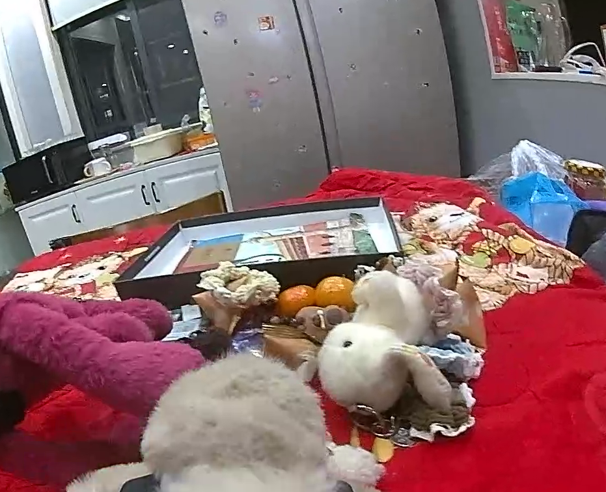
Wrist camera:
[request] Q: distance between the point at 347,239 and the point at 386,151 (m)?
[reply] 1.02 m
[request] So how far away from us is the point at 452,51 in this picture (m)?
[reply] 1.34 m
[request] Could you figure out which of the point at 338,3 and the point at 192,259 is farther away?
[reply] The point at 338,3
[request] Report the depth value at the point at 386,151. In m, please.
[reply] 1.43 m
[request] What is the distance between the camera and the point at 112,87 (m)?
[reply] 2.18 m
[request] please estimate depth for the point at 271,27
In m, please.
[reply] 1.28 m
